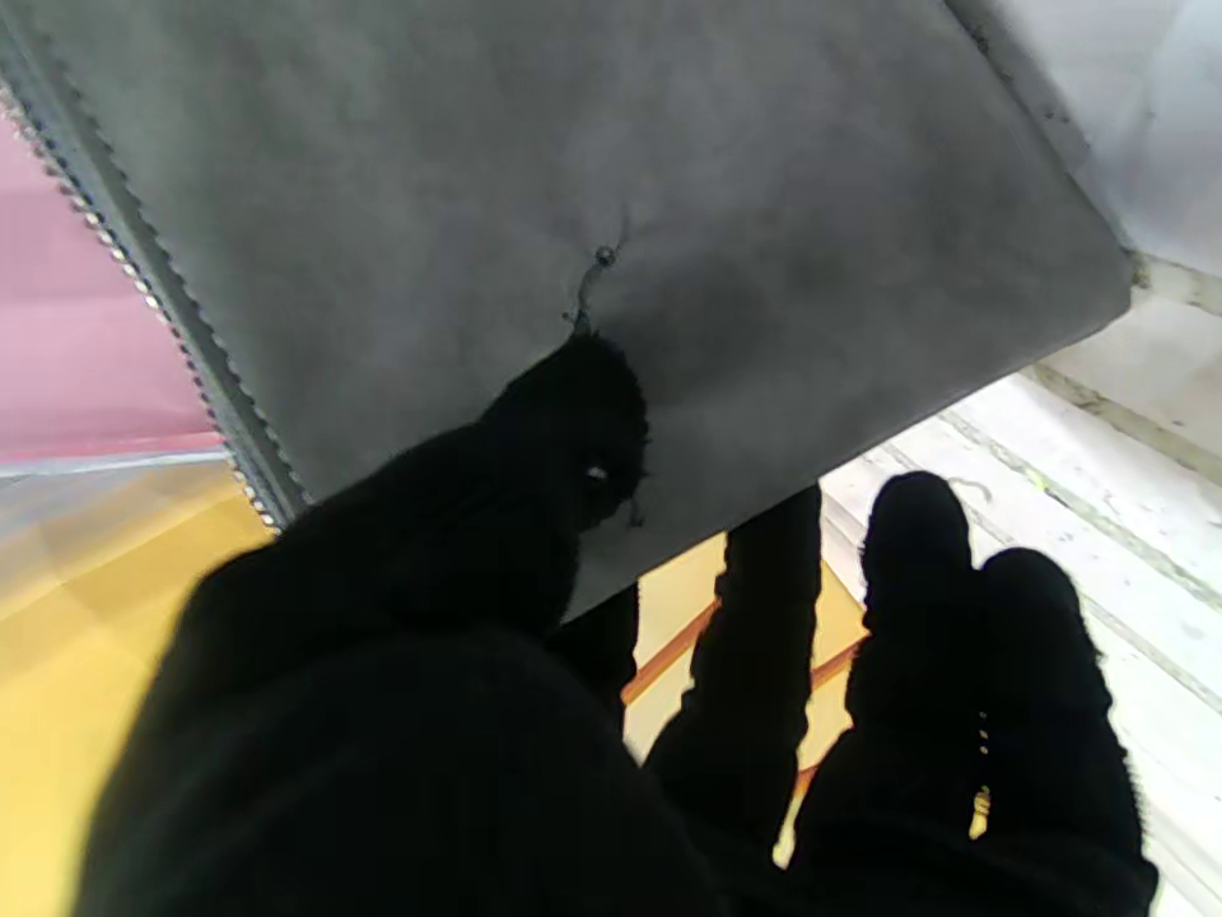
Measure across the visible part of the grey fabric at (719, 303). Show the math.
True size ≈ 17.8 cm
Opposite edges: (197, 303), (1125, 303)
Size in pixels = 1125 - 197 = 928 px
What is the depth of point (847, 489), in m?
0.409
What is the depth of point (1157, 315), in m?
0.153
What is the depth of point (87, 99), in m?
0.107
